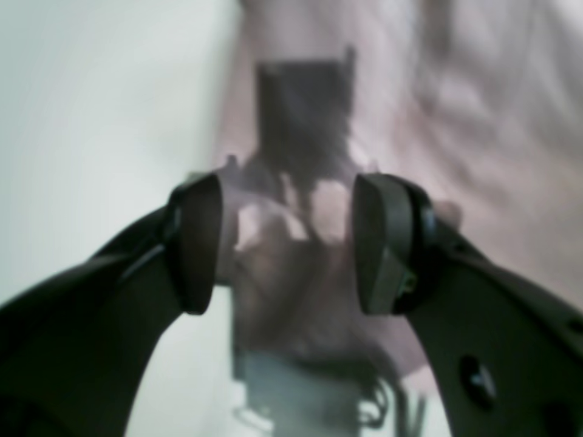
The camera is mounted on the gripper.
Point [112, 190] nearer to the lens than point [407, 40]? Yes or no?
no

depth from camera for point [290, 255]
approximately 16.5 cm

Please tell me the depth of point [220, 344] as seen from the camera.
approximately 17.7 cm

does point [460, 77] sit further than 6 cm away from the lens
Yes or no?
yes

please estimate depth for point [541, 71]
approximately 13.5 cm

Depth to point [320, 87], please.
approximately 16.1 cm

